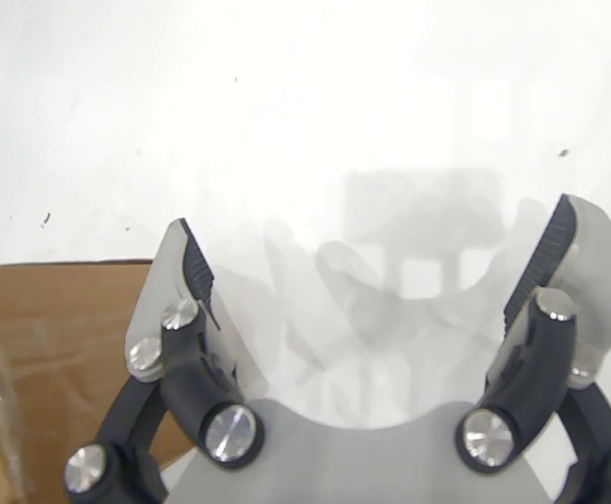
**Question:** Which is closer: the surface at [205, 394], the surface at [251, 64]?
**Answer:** the surface at [205, 394]

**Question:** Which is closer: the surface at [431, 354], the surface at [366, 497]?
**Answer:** the surface at [366, 497]

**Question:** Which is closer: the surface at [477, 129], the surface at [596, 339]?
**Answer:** the surface at [596, 339]

